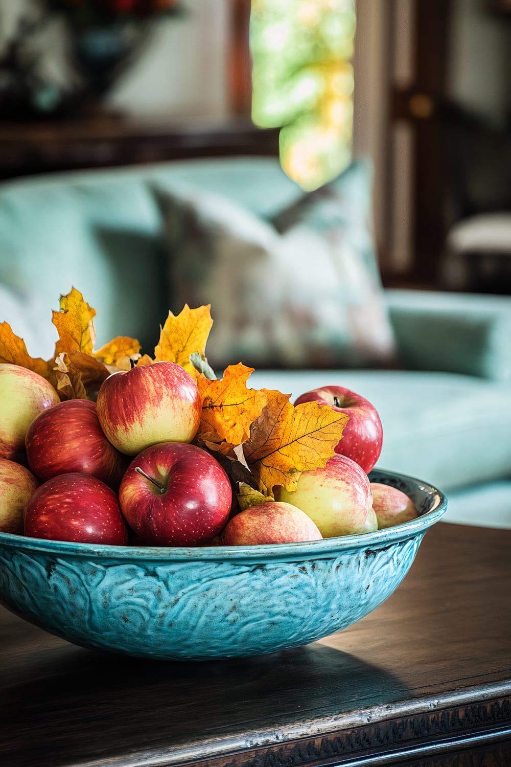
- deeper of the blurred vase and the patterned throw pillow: the blurred vase
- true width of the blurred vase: 22 centimeters
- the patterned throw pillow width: 47 centimeters
